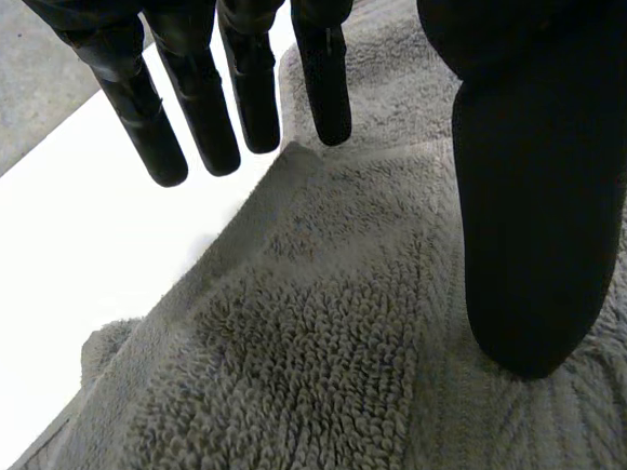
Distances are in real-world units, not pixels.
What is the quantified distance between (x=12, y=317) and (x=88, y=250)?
2.71 inches

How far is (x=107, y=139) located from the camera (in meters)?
0.44

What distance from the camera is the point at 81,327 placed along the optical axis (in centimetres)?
28.5

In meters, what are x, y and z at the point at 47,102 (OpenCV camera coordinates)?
(-0.306, -0.153, 0.494)

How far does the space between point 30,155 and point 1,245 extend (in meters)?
0.15

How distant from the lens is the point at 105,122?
46.6 cm

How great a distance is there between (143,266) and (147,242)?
0.02 meters

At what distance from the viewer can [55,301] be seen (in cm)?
30.8

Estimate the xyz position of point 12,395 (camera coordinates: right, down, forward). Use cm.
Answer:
(-18.8, 10.1, 26.5)

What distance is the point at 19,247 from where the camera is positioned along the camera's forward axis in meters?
0.37

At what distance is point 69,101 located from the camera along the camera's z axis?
510mm

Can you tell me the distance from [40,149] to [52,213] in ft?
0.44

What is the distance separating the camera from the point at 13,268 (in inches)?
13.78

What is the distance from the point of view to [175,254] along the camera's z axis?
12.21 inches

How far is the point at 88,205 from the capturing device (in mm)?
380

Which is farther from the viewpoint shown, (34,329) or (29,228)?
(29,228)

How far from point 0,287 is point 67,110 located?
0.854 ft

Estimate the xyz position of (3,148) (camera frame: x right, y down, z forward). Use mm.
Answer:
(-343, -96, 477)

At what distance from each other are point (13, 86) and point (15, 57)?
0.03m
